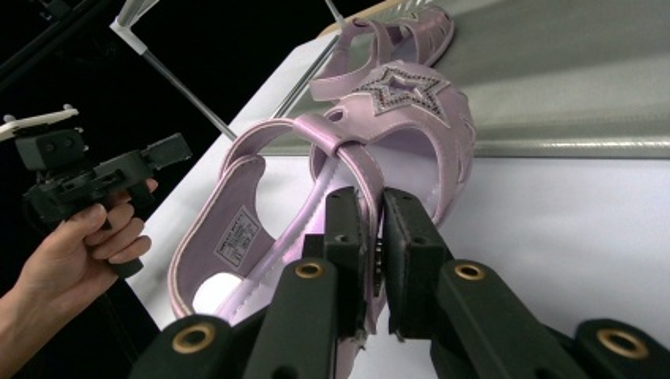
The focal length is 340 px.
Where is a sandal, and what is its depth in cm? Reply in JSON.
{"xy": [413, 38], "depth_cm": 30.2}
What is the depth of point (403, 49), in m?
0.309
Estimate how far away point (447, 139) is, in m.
0.143
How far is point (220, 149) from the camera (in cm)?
53.8
